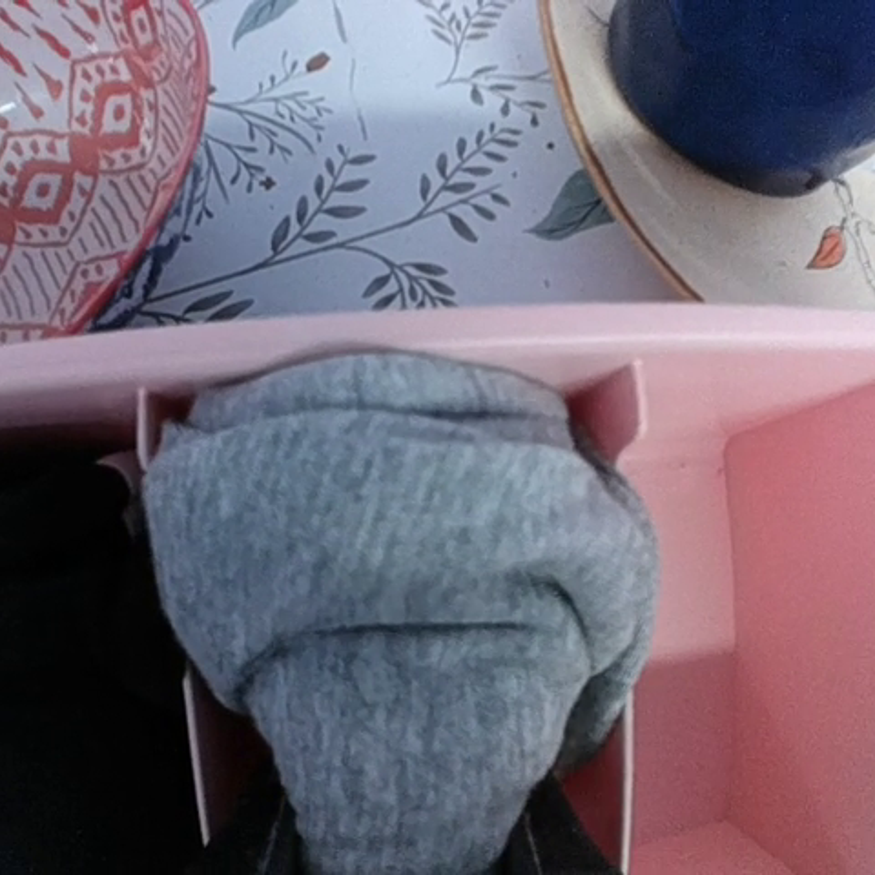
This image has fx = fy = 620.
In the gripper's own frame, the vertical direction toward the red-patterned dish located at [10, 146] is up.
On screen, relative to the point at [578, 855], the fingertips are higher.
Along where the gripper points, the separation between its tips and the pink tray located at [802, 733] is 0.7 centimetres.
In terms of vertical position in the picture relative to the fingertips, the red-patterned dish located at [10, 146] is further up.
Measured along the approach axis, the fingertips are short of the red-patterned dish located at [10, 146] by 9.7 centimetres.
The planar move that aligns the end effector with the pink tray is 9.2 centimetres to the right and 2.3 centimetres down.
